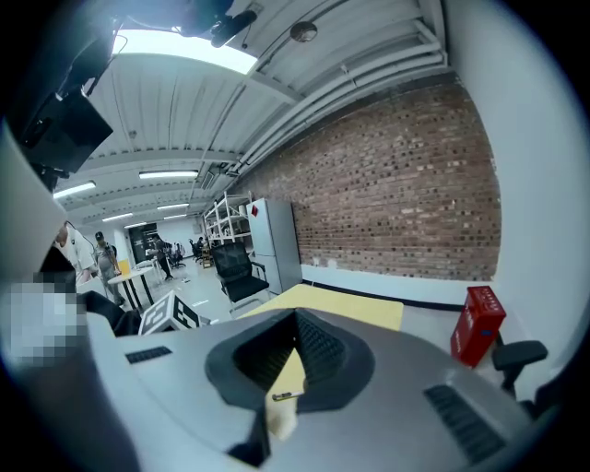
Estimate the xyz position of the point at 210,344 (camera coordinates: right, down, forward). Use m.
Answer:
(-0.055, 0.068, 0.067)

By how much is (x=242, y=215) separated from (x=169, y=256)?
400.5cm

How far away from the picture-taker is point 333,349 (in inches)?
2.94

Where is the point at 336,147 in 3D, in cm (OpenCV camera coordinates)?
(49.5, -111.8, 151.1)

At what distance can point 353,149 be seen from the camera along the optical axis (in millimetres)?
1387

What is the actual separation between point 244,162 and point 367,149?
2.17m

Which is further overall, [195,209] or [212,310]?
[195,209]

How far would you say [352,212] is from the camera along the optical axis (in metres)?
1.58

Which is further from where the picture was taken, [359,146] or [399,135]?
[359,146]

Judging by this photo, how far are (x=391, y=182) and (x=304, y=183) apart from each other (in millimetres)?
1156

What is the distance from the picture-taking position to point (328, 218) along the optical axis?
5.961 feet

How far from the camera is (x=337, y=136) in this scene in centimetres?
146.3

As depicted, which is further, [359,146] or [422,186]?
[359,146]

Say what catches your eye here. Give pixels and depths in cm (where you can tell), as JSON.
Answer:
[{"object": "table", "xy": [359, 308], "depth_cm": 51.1}, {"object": "knife", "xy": [280, 396]}]

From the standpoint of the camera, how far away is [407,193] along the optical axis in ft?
3.69

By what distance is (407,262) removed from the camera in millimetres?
1238

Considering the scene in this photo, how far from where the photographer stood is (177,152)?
1784 millimetres

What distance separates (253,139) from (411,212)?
109.12 inches
